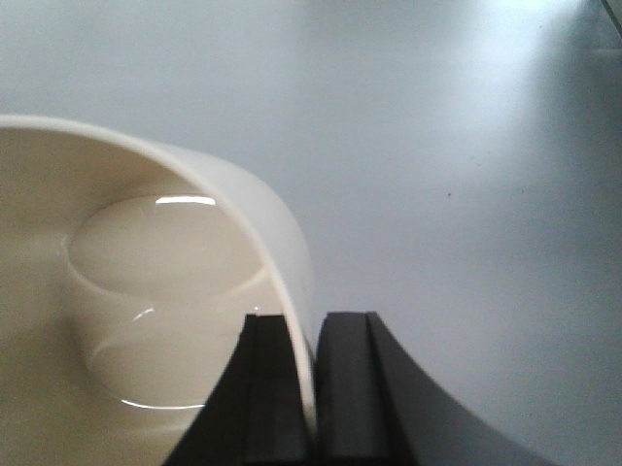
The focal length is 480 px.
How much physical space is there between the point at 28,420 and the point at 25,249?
2.09 inches

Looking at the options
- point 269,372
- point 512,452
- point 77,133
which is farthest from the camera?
point 77,133

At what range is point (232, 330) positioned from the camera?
0.554 ft

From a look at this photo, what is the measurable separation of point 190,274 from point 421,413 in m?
0.112

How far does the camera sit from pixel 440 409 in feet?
0.253

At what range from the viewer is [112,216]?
0.164 metres

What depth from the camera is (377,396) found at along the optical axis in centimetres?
8.7

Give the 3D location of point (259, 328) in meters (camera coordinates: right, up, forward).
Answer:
(-0.011, -0.024, 0.104)

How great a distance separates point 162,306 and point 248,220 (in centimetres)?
6.0

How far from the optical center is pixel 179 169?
14.0cm

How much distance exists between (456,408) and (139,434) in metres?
0.120

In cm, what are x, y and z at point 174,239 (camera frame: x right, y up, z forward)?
(-4.8, -0.8, 16.8)

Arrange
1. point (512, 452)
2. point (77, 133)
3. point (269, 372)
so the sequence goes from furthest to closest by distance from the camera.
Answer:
point (77, 133), point (269, 372), point (512, 452)

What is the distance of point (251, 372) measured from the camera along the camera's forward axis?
91 millimetres

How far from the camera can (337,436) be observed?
3.04 inches

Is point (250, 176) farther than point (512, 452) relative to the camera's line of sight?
Yes

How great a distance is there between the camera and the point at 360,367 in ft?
0.303

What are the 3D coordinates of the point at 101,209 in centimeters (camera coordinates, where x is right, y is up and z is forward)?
(-7.0, 0.3, 16.3)

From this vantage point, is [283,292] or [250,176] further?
[250,176]

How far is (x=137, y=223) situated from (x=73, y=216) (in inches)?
0.78

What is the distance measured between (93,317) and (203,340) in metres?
0.038

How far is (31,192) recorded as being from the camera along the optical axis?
14.4cm
